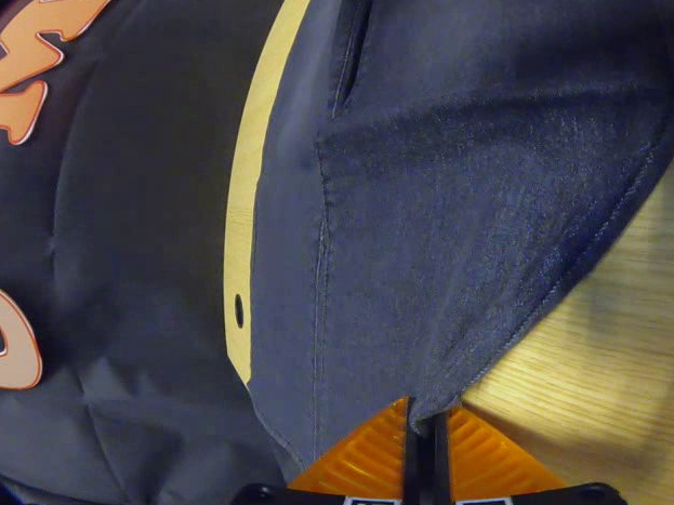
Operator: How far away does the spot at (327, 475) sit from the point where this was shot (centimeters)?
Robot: The depth is 8.4 centimeters.
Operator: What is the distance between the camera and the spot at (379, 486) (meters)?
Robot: Around 0.076 meters.
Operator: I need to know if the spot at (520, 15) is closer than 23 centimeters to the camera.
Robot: Yep.
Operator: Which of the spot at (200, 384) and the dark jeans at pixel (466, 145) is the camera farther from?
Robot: The spot at (200, 384) lies farther out.
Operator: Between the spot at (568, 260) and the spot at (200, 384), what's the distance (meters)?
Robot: The distance is about 0.798 meters.
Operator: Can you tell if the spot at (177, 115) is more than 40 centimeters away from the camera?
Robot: Yep.
